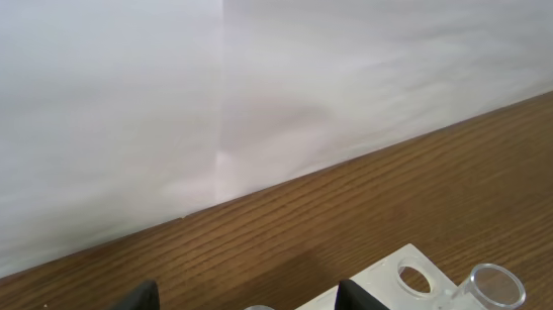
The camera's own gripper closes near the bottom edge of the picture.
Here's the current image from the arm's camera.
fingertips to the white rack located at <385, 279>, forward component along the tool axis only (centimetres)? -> about 4.9 cm
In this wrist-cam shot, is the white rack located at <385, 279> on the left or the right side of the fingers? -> right
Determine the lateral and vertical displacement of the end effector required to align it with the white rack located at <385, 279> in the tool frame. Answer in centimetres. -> right: 6.2 cm, down: 3.4 cm
